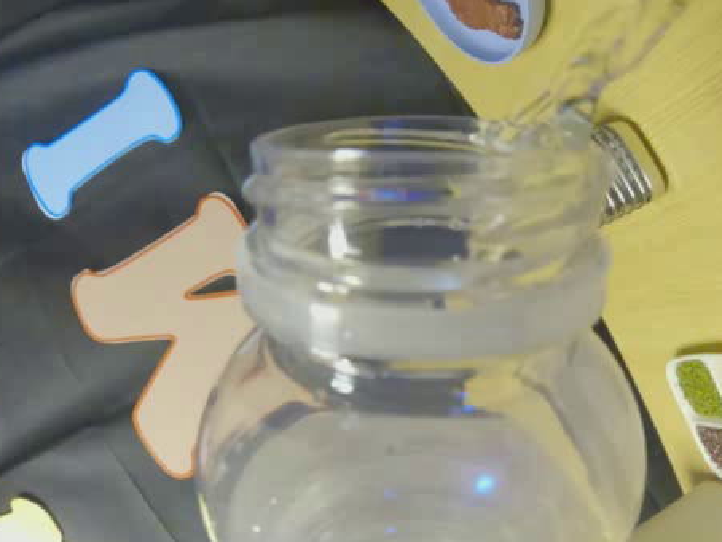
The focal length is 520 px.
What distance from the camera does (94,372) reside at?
2.300ft

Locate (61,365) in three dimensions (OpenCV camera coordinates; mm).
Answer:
(-472, 144, 710)

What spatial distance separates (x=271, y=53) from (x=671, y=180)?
614 mm

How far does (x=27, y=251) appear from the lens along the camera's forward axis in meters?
0.746

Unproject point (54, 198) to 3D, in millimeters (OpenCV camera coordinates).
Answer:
(-502, -159, 751)

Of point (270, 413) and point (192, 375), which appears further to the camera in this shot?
point (192, 375)

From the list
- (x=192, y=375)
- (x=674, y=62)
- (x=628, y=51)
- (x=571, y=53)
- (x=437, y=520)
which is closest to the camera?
(x=437, y=520)

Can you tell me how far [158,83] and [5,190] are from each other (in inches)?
13.76

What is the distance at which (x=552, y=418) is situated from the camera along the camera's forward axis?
0.065m

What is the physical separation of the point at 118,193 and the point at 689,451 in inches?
33.44

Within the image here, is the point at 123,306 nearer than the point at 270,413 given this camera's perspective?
No

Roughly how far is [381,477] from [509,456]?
17mm

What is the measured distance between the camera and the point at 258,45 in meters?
0.728

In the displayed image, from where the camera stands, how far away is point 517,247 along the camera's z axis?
0.198 feet

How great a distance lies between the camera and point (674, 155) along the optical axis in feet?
1.018

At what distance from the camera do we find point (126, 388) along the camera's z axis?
69.3 centimetres

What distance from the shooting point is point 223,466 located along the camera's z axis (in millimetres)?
74

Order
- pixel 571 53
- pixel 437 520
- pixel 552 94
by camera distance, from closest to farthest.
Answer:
pixel 437 520, pixel 571 53, pixel 552 94

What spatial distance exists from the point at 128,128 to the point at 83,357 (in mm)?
407

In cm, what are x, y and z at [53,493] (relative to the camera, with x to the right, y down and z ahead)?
(-53.2, 38.7, 68.8)

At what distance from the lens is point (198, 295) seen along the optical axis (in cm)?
69.7

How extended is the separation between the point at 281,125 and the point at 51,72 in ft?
1.696

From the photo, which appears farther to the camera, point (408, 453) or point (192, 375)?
point (192, 375)
